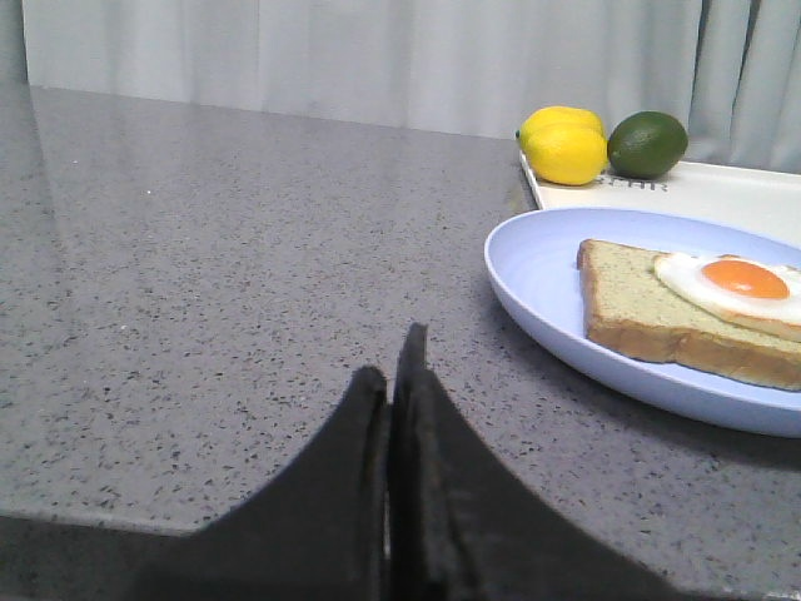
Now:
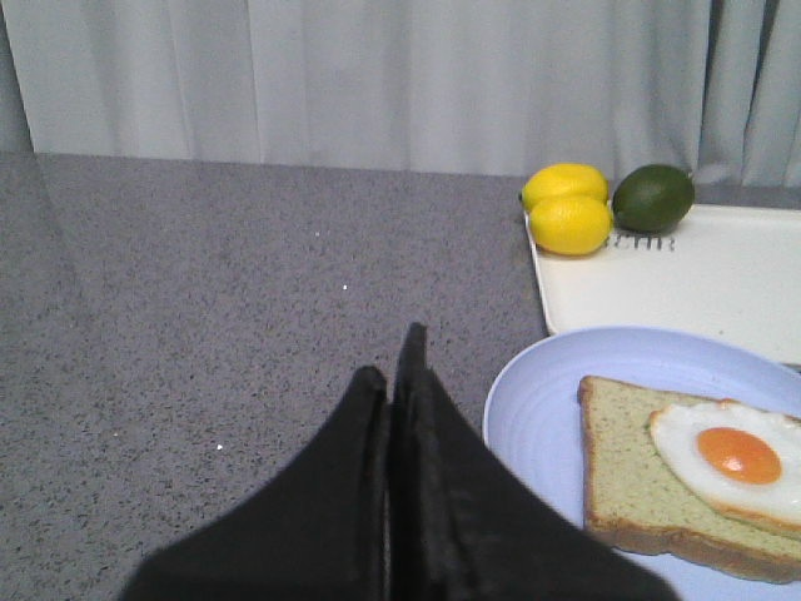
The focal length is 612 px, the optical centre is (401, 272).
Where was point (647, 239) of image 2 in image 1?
[640, 183]
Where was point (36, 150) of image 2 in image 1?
[31, 83]
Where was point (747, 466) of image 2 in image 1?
[755, 286]
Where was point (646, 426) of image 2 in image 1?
[649, 269]
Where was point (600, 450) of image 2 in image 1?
[602, 280]
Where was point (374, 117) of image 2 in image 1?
[375, 71]
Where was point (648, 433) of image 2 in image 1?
[652, 272]
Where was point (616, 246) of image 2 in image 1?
[610, 184]
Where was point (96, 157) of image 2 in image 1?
[93, 96]
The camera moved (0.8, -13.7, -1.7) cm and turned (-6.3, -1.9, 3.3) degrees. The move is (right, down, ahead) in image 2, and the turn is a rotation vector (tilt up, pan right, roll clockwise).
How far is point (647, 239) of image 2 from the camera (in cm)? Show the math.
Same point in image 1: (640, 183)
Lens distortion: small
Without the rotation = (640, 183) rotated by (6.3, 1.9, -3.3) degrees = (662, 96)
Parallax in y = 96 − 239 = -143 px
Pixels from centre = 96 − 272 = -176 px
Depth = (focal length × move down − pixels from centre × move ahead) / parallax = (612 × (-13.7) − (-176) × (-1.7)) / (-143) = (-8384.4 − 299.2) / (-143) = -8683.6 / (-143) = 60.7 cm
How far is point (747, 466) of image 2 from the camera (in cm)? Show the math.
Same point in image 1: (755, 286)
Lens distortion: small
Without the rotation = (755, 286) rotated by (6.3, 1.9, -3.3) degrees = (783, 197)
Parallax in y = 197 − 466 = -269 px
Pixels from centre = 197 − 272 = -75 px
Depth = (focal length × move down − pixels from centre × move ahead) / parallax = (612 × (-13.7) − (-75) × (-1.7)) / (-269) = (-8384.4 − 127.5) / (-269) = -8511.9 / (-269) = 31.6 cm
